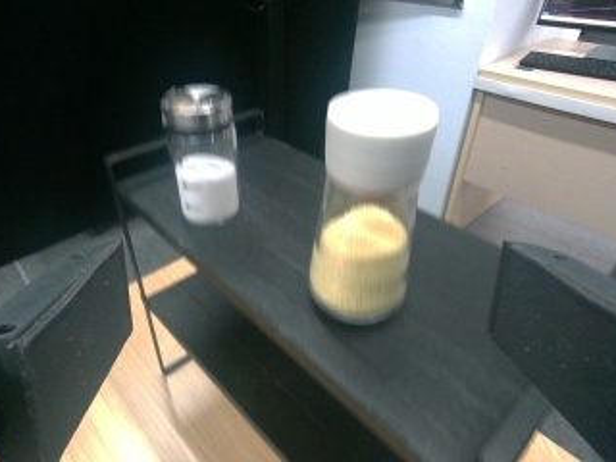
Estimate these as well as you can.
Query: Estimate depth: the point at (239, 224). Give it in inches.
Result: 15.4
Query: Not the pixel distance, the real one: how far is the point at (243, 249) from the point at (505, 206)? Give it in inches.
Result: 87.9
Query: Given the point at (505, 206) and the point at (205, 160), return the one closer to the camera.
Result: point at (205, 160)
Query: I want to know how far the point at (276, 216) is from the camera. Give it in inches.
Result: 15.9
Query: What's the distance to the point at (243, 249) from the camera position? Give it in inches.
Result: 14.2
Query: Which one's nearer, the point at (235, 260) or the point at (591, 247)?
Result: point at (235, 260)
